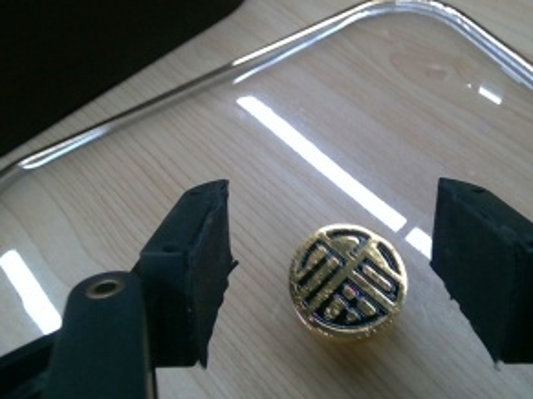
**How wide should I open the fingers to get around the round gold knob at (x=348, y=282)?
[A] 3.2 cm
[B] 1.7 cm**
A

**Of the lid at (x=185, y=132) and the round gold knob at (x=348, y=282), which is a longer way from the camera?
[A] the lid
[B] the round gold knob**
A

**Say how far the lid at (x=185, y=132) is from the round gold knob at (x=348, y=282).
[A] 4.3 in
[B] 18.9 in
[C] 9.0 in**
A

